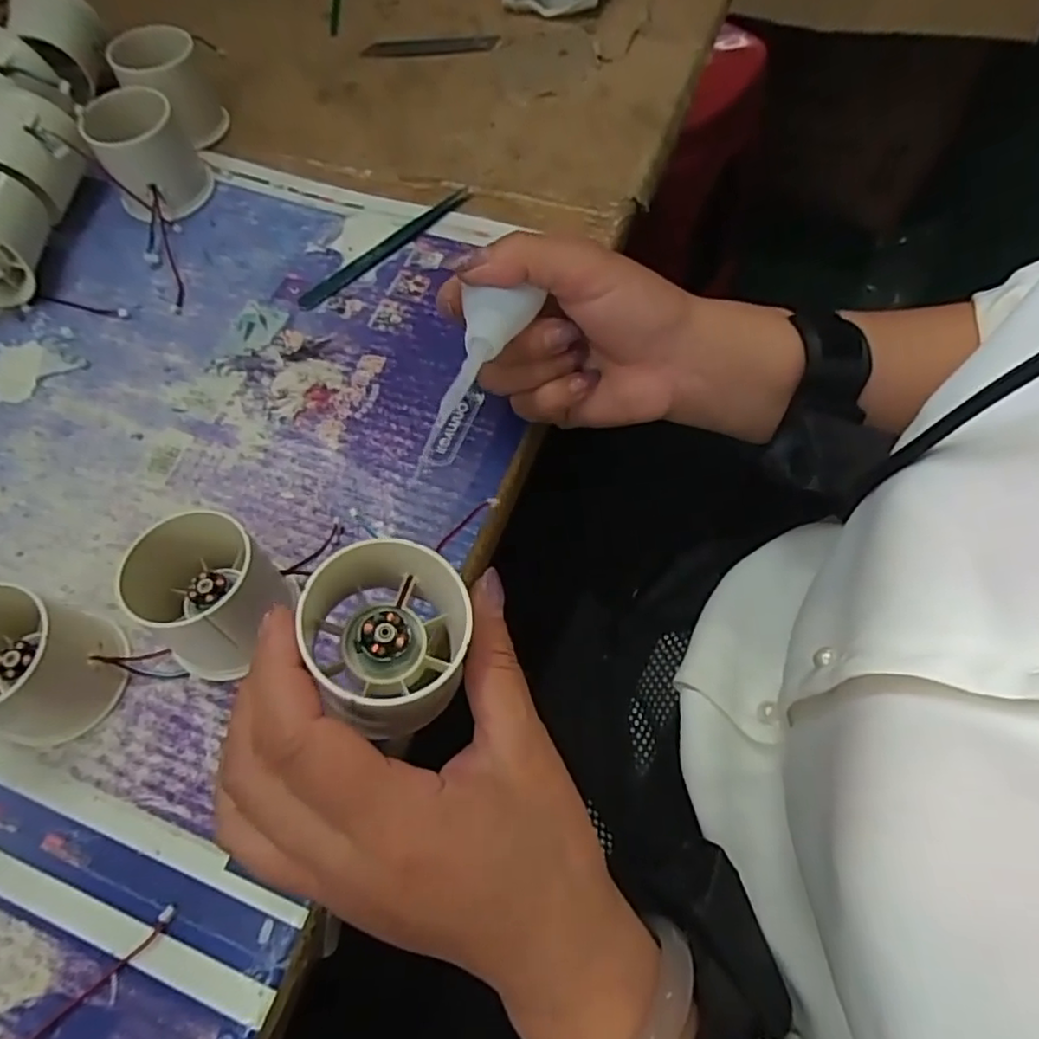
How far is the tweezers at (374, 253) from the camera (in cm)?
39.0
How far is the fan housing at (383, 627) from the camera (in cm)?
20.8
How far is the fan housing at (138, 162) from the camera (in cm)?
39.3
